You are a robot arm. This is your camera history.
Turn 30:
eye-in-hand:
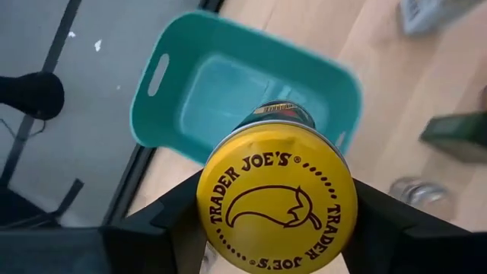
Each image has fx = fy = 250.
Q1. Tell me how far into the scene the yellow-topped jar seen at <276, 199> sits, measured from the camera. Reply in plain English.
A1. About 6.8 centimeters.

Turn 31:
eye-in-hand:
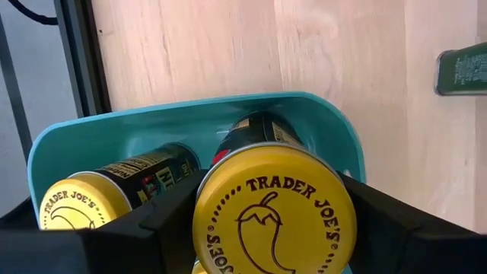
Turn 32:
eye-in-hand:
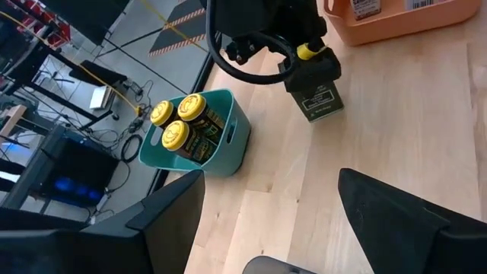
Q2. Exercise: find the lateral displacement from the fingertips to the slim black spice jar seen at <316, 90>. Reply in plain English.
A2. Estimate: 8.5 centimeters to the right.

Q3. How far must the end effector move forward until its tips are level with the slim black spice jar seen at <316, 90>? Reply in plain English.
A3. That'd be 24.1 centimeters.

